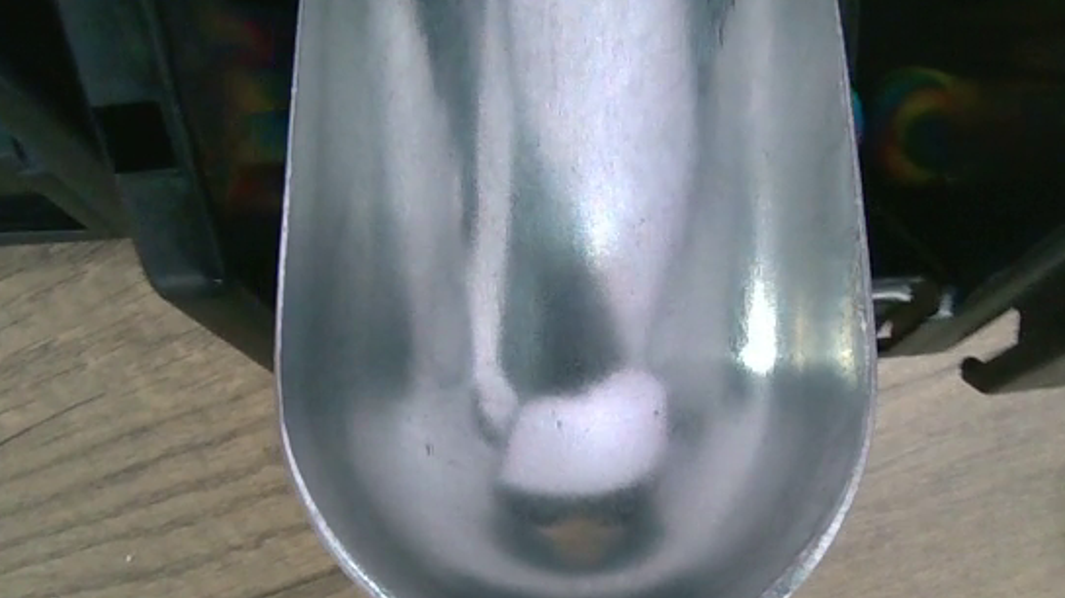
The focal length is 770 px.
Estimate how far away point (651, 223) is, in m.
0.092
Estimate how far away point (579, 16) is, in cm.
9.4
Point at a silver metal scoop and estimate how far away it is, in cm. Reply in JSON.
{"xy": [575, 331], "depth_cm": 9.1}
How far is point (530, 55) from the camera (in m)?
0.094
